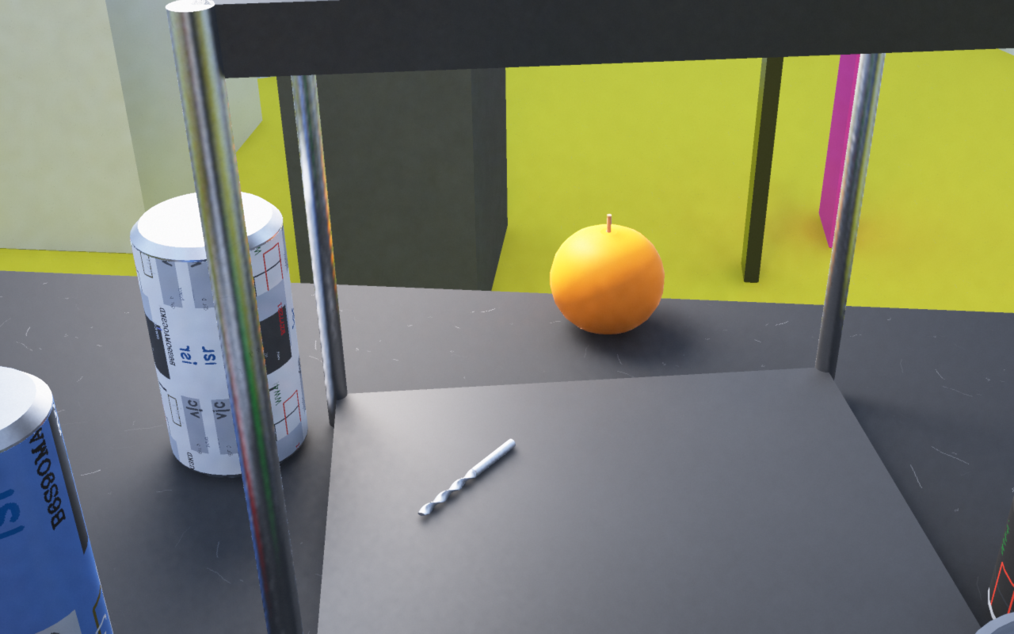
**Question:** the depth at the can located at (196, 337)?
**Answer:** 49.9 cm.

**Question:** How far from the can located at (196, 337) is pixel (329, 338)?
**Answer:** 7.1 cm.

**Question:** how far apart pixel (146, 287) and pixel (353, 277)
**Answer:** 178.3 cm.

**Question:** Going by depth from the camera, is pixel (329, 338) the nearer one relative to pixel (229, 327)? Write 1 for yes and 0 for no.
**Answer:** 0

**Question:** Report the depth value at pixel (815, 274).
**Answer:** 255.7 cm.

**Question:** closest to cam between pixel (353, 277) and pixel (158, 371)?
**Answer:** Pixel (158, 371).

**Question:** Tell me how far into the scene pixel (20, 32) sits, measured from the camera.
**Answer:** 243.4 cm.

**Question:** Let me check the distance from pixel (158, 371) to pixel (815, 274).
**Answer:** 220.4 cm.

